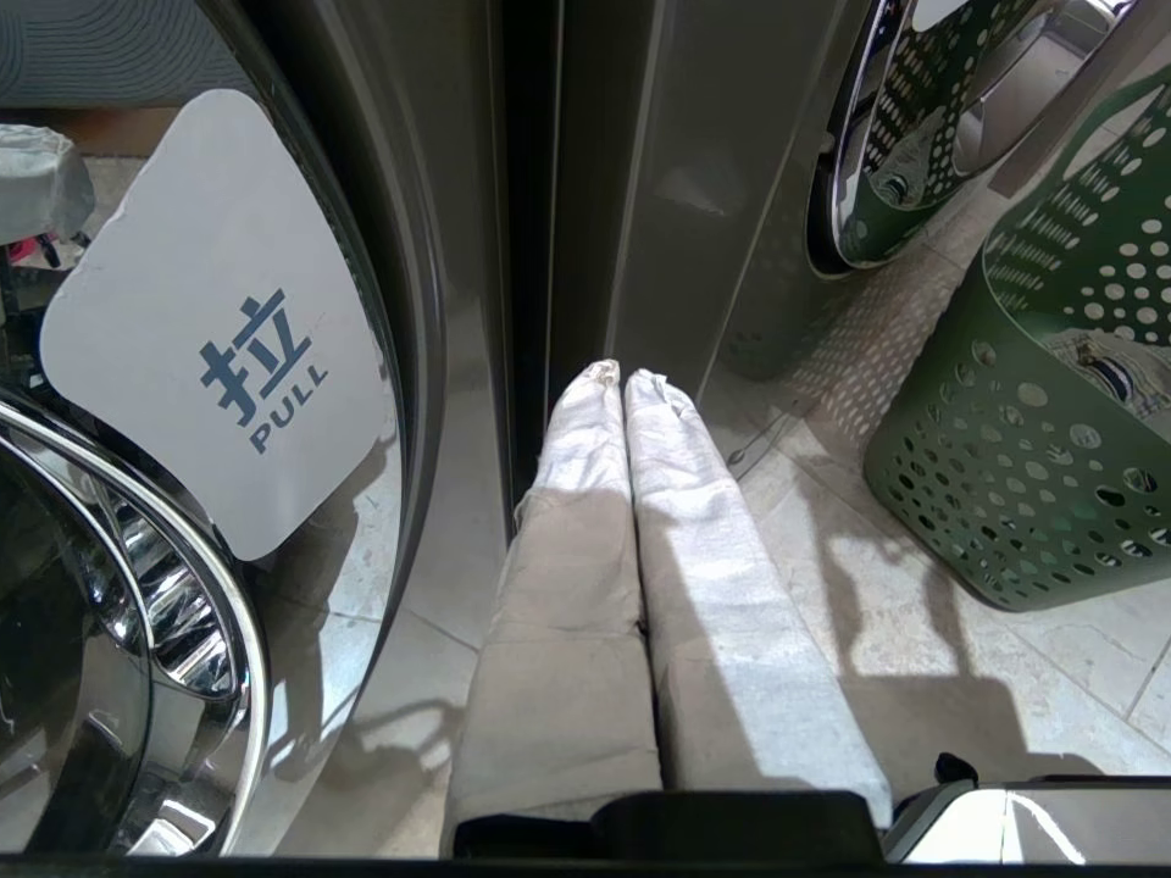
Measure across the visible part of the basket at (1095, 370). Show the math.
Actual span ≈ 35.5 cm
Opposite edges: (1095, 104), (1095, 596)
Span in pixels = 596 - 104 = 492 px
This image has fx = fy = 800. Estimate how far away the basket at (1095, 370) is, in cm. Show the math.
Distance from the camera = focal length × actual span / span in pixels = 800 × 35.5 / 492 = 57.7 cm
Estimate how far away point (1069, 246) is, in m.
0.76
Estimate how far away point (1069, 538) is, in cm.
57.6
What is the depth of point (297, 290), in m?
0.15
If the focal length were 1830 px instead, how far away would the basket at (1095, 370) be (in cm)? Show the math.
Distance from the camera = focal length × actual span / span in pixels = 1830 × 35.5 / 492 = 132.0 cm
